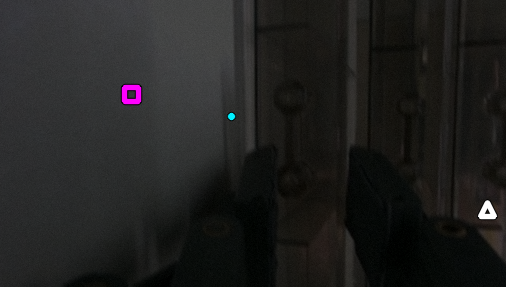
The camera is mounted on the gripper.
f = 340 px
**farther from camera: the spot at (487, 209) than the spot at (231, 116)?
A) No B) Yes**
B

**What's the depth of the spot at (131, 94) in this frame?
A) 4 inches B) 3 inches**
B

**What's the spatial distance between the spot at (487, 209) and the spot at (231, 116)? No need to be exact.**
4 inches

